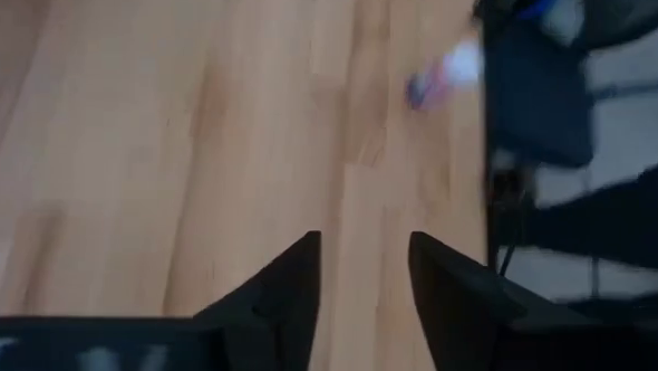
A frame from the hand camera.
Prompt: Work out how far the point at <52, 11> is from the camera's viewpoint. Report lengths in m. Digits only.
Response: 0.265

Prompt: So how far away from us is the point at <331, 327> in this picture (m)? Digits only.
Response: 0.315

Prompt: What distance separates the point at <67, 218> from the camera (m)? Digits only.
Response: 0.245

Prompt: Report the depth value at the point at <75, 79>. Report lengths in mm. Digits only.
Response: 263

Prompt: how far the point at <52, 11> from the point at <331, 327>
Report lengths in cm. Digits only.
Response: 32.6

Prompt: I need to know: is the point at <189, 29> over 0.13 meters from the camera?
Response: yes

